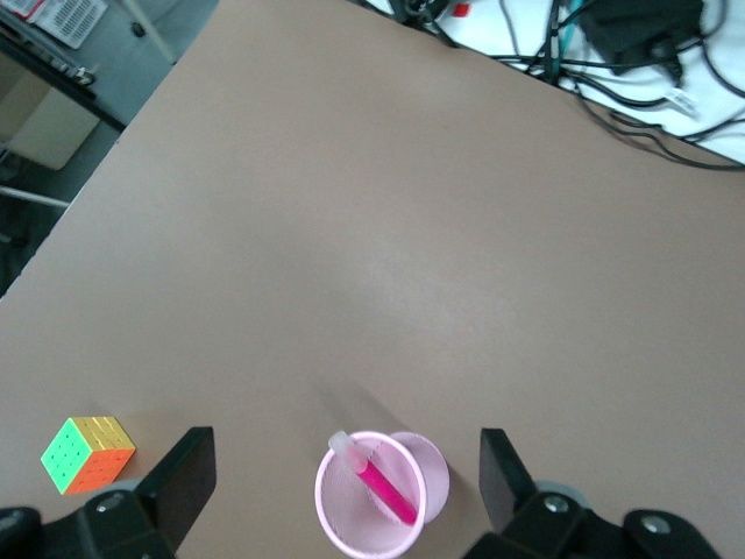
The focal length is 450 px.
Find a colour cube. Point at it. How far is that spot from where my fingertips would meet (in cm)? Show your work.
Where the fingertips would meet: pixel (347, 455), depth ≈ 16.4 cm
Colour cube: pixel (86, 453), depth ≈ 49.4 cm
Forward = object depth - fingertip depth = 49.4 - 16.4 = 33.0 cm
Right of the fingertips ≈ -30.9 cm
Down from the fingertips ≈ 12.5 cm
Straight-line distance = √(forward² + right² + down²) = √(33.0² + (-30.9)² + 12.5²) = 46.9 cm
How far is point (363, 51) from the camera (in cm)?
57.4
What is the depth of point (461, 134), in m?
0.493
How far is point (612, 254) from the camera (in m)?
0.406
